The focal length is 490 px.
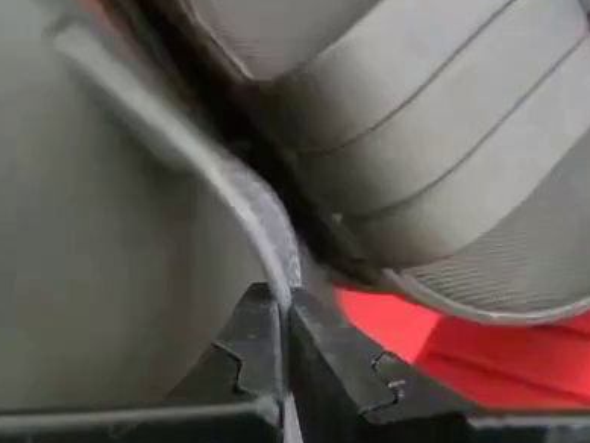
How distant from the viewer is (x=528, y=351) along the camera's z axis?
0.842 ft

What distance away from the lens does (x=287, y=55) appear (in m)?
0.15

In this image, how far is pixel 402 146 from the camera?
140 mm

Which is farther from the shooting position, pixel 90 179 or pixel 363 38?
pixel 90 179

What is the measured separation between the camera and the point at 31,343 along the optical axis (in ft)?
0.55

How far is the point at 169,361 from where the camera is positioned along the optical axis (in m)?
0.18

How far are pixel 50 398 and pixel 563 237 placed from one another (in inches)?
7.52

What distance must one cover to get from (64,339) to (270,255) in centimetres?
11.0

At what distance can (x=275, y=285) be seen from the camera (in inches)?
3.90

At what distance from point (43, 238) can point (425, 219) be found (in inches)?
5.10

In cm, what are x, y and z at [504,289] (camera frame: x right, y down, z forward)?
(7.0, 2.3, 17.6)

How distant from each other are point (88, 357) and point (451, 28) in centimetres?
16.0

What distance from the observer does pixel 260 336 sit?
7.9cm

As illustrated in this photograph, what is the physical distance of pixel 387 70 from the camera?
13.2 cm

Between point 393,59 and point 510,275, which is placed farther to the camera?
point 510,275

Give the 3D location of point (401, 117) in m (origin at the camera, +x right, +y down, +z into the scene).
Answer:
(0.028, -0.028, 0.137)

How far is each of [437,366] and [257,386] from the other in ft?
0.80

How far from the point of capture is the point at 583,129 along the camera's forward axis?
0.528 ft

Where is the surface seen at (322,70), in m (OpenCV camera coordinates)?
(0.007, -0.040, 0.130)
